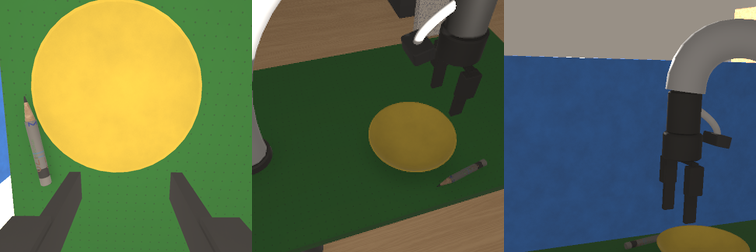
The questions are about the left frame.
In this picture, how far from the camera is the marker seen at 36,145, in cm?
About 24.0 centimeters
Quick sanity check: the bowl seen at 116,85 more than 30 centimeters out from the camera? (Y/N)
N
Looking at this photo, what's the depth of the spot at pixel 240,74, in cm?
About 24.1 centimeters
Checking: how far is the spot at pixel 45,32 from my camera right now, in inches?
About 8.8 inches
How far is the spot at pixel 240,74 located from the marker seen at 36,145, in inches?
About 11.2 inches
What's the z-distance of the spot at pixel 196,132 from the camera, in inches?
About 10.1 inches
